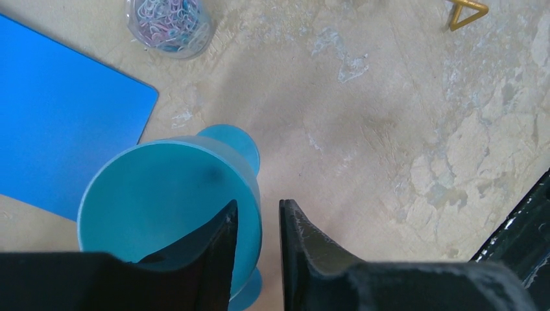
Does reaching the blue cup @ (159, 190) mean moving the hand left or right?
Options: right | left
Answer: left
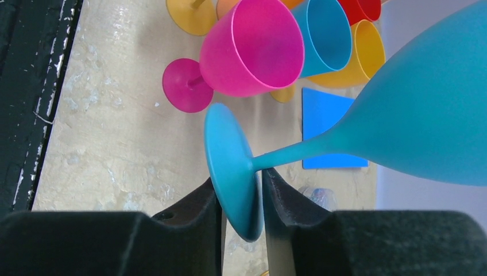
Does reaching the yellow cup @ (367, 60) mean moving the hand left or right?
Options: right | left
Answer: right
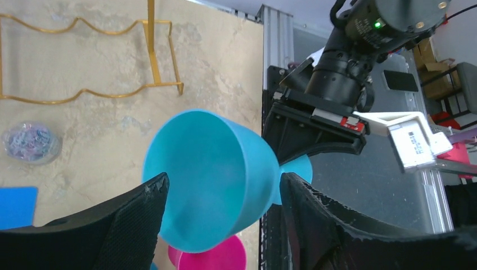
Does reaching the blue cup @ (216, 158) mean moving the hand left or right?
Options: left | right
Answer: left
